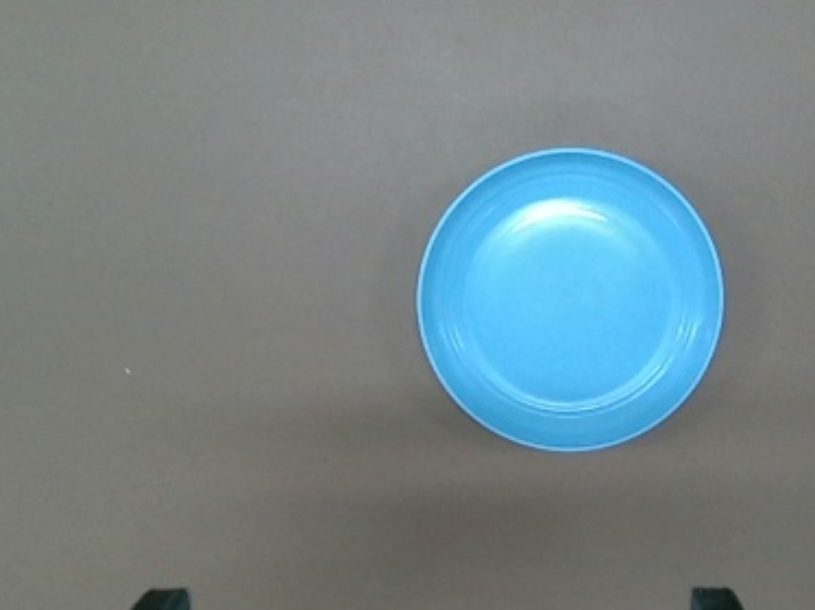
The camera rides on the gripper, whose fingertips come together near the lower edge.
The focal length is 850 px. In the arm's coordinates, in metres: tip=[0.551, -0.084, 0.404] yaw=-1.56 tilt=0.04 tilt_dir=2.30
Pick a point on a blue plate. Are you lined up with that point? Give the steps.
Blue plate: at (567, 299)
Spot straight below the gripper: (499, 313)
Gap right in the image ~ 0.045 m
Gap up in the image ~ 0.009 m
Image right, in the arm's axes = (cos(yaw), sin(yaw)) = (cos(-1.56), sin(-1.56)) = (0.011, -1.000)
Image up, in the arm's axes = (-sin(yaw), cos(yaw)) = (1.000, 0.011)
Move = gap right * image right + gap up * image up = 0.045 * (0.011, -1.000) + 0.009 * (1.000, 0.011) = (0.009, -0.045) m
Target = tip + move = (0.551, -0.084) + (0.009, -0.045) = (0.560, -0.129) m
Distance to move = sqrt(0.009**2 + (-0.045)**2) = 0.046 m
Lined up (within 0.02 m)? 0.046 >= 0.02, so no
